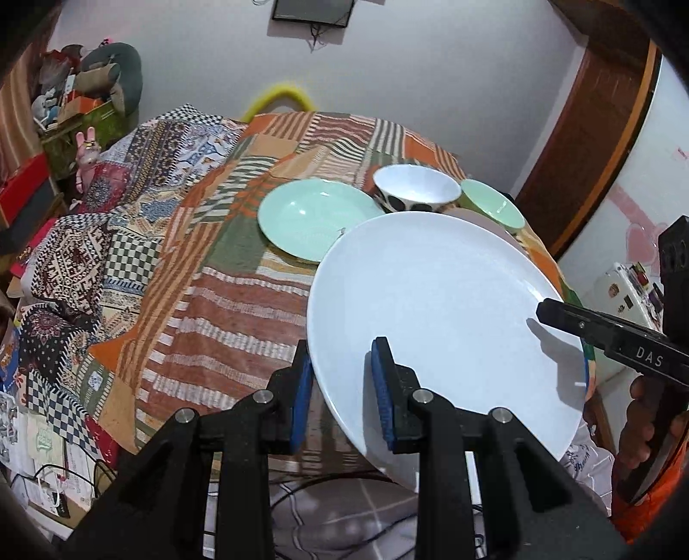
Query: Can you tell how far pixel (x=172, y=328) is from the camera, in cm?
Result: 25.7 centimeters.
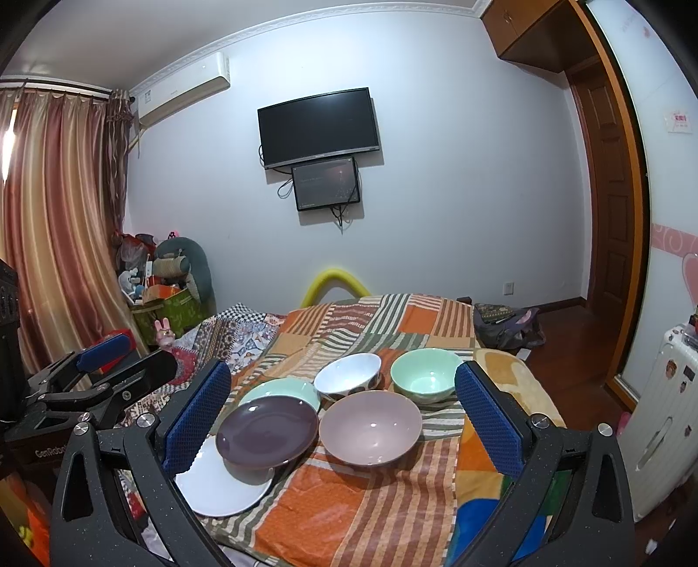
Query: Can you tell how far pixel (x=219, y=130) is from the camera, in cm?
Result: 152.7 centimeters.
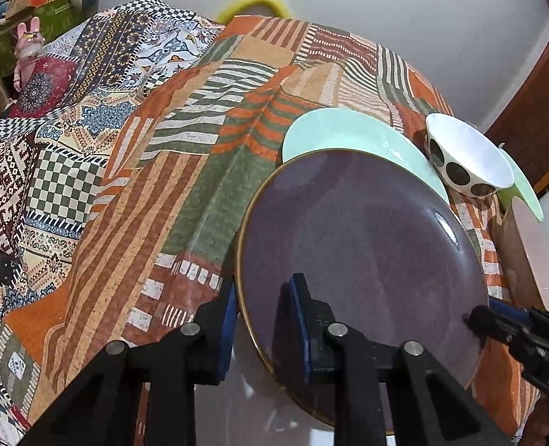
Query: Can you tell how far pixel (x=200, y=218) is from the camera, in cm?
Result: 16.7 centimeters.
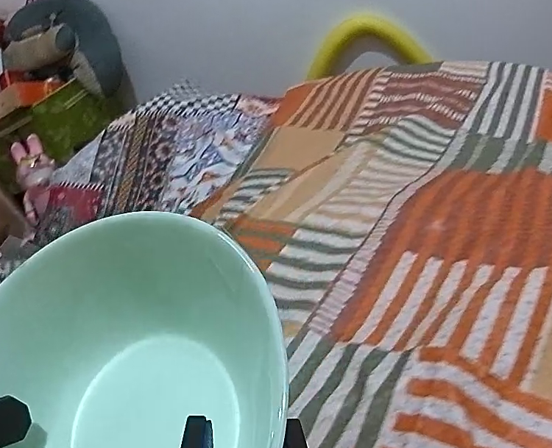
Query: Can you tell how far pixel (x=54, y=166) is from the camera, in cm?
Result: 98.4 centimeters.
